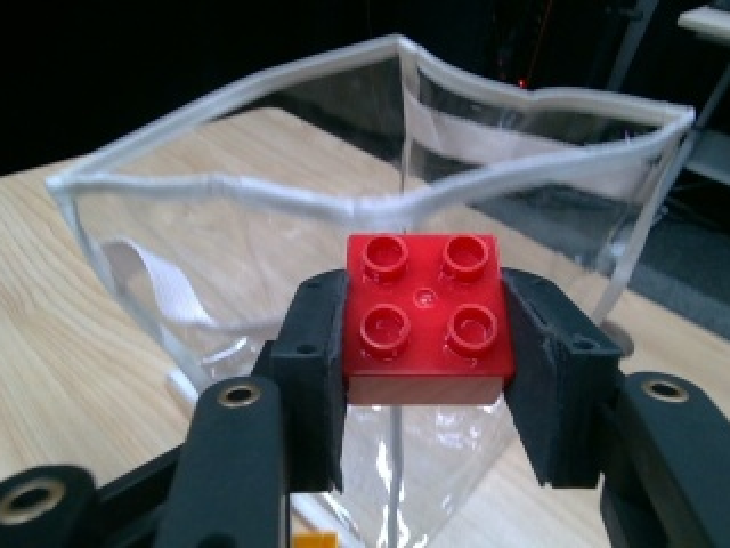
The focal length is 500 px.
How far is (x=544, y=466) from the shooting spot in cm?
7.8

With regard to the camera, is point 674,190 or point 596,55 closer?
point 596,55

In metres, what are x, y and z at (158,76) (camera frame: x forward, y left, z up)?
(1.454, 0.598, 0.573)

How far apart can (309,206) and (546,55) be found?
78.35 inches

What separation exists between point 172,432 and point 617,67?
2.009 meters

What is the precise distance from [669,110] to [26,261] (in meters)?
0.492

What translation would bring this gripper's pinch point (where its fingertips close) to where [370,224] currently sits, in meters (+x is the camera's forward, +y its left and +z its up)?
(0.054, 0.011, 0.023)

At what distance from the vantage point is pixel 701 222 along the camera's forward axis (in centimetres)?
187.8

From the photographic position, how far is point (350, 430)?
329mm

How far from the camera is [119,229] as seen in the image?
253mm

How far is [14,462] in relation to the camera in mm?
294

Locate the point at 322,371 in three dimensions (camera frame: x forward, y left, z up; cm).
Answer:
(7.3, 0.6, -1.4)

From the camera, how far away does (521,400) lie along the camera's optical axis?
8.8 cm

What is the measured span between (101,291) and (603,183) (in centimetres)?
38.6

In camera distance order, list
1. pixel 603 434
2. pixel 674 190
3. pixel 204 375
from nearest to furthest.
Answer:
pixel 603 434, pixel 204 375, pixel 674 190

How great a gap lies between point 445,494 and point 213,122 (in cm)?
55.8

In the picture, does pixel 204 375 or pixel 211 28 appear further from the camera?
pixel 211 28

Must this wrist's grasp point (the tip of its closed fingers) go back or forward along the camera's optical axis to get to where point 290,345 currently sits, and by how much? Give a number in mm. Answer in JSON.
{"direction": "back", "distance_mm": 36}

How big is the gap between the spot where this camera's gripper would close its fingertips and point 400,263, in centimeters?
1.3

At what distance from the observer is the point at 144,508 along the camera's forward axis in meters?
0.064

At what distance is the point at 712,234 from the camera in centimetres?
184.3

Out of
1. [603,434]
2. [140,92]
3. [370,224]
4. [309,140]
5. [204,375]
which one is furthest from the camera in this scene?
[140,92]

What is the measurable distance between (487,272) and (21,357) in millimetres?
365

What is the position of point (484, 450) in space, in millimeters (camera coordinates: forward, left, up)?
(326, -80, -118)

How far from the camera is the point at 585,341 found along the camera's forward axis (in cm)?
7.5

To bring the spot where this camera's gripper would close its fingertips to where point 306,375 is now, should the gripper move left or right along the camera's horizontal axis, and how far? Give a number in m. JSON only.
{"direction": "left", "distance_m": 0.021}

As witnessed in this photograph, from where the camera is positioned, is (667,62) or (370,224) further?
(667,62)
